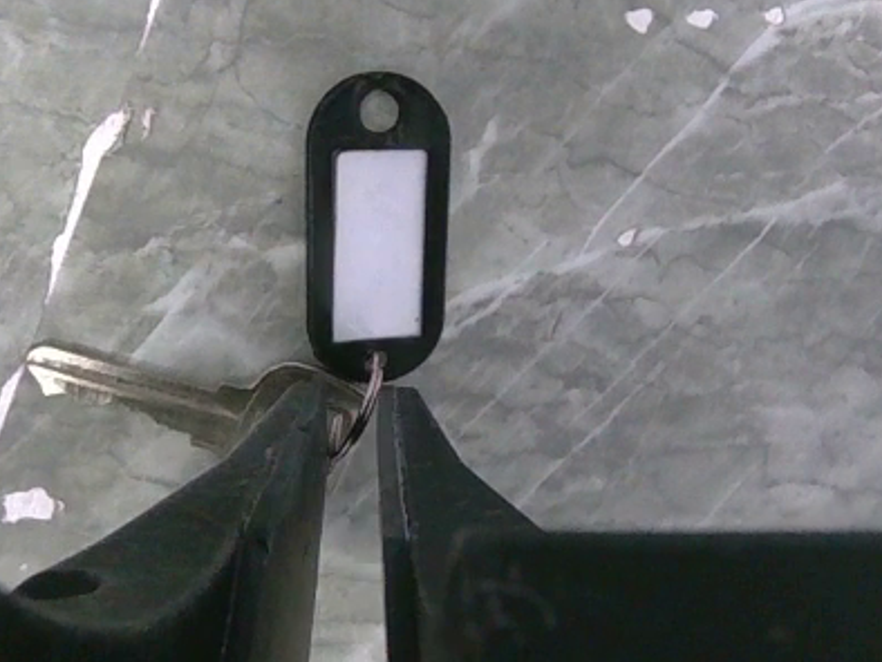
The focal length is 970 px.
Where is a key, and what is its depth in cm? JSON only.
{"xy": [198, 410], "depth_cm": 15.2}
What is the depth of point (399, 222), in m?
0.147
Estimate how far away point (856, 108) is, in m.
0.167
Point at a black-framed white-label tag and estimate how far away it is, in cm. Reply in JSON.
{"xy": [377, 128], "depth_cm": 14.4}
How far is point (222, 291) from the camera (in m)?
0.148
